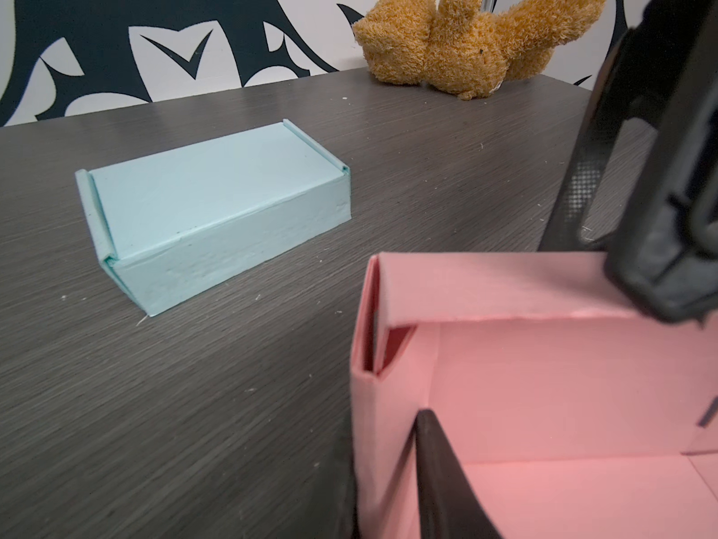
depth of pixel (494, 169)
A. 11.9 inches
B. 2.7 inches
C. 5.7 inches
A.
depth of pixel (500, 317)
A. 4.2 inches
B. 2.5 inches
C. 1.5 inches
B.
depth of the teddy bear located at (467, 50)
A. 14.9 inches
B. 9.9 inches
A.
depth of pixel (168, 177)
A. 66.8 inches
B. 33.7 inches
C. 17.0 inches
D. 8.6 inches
D.
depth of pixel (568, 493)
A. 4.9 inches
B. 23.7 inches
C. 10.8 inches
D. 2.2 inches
A.
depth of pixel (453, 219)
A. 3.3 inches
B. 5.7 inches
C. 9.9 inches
C.
